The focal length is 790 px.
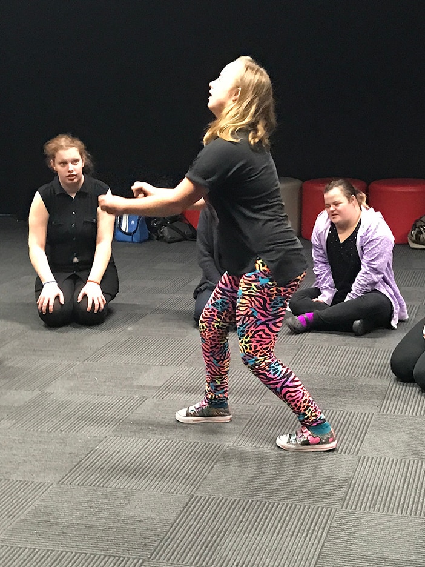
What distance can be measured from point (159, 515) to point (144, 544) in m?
0.15

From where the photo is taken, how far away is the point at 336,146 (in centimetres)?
634

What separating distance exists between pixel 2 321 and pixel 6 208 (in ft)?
10.7

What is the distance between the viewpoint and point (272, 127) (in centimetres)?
238

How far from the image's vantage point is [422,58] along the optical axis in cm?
603

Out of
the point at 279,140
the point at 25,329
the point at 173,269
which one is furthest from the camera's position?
the point at 279,140

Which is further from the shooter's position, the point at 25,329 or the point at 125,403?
the point at 25,329

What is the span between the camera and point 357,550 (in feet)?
6.48

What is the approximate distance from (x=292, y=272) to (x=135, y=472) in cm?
78

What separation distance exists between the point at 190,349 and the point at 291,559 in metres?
1.69

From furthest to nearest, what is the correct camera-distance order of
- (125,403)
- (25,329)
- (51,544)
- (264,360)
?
(25,329), (125,403), (264,360), (51,544)

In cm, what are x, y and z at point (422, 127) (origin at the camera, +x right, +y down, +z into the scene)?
(163, -121, 615)

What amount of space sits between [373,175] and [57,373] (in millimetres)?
3773

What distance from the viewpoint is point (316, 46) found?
6.18 meters

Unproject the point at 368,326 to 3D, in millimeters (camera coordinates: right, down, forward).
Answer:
(738, 204, 3734)

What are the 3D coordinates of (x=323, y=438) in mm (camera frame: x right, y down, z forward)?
(355, 496, 2531)

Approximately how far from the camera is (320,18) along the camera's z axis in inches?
240

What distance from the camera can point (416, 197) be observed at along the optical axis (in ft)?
18.7

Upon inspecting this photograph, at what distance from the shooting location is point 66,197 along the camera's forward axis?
3996 millimetres

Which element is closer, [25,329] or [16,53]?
[25,329]

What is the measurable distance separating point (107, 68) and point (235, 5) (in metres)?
1.20

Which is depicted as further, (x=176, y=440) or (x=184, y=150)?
(x=184, y=150)

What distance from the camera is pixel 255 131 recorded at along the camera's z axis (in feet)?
7.56
